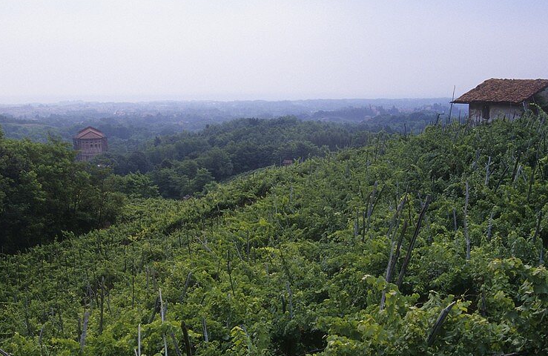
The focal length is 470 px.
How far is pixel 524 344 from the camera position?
11.4ft

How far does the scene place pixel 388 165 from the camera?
14179 millimetres

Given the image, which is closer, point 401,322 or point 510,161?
point 401,322

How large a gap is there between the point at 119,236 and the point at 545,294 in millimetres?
21939

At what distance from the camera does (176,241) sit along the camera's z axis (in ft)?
60.5

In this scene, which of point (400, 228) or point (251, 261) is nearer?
point (400, 228)

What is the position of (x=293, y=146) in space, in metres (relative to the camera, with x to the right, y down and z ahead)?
(3.09, -4.85, 72.13)

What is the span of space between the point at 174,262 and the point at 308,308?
293 inches

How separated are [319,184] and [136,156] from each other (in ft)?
190

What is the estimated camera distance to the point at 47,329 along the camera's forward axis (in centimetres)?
1159

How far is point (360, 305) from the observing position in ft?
21.8

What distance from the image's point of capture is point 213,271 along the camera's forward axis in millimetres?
10794

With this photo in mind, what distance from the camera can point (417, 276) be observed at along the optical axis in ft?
22.3

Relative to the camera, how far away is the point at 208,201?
24661mm

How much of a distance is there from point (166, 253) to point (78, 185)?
14.0 metres

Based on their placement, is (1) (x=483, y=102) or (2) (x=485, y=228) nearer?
(2) (x=485, y=228)

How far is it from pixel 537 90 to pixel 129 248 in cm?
2056

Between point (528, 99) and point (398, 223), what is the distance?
17.9 meters

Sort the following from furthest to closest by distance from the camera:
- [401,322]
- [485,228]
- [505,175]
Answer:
[505,175] → [485,228] → [401,322]

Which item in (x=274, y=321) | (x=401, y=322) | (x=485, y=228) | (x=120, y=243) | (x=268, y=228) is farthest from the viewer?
(x=120, y=243)

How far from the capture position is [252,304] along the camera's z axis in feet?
24.6

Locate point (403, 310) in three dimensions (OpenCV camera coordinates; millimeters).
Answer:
(1163, 1192, 4125)

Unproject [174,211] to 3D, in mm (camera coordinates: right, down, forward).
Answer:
(-5451, 1837, 26738)
